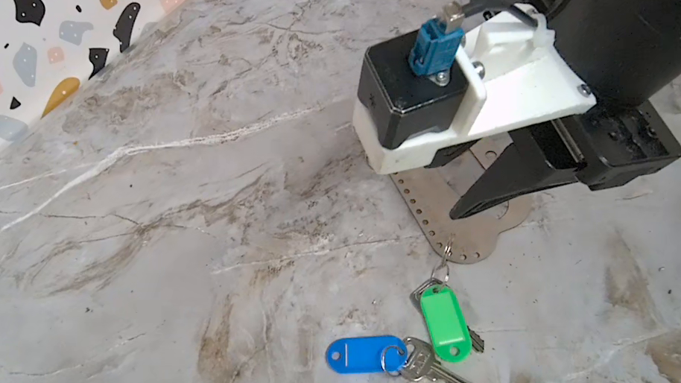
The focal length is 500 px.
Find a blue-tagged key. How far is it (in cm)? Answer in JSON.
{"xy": [357, 354], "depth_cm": 31.1}
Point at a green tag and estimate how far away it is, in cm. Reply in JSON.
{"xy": [441, 310], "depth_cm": 31.3}
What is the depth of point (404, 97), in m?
0.184
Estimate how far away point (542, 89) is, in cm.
20.7
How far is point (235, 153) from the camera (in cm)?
43.7
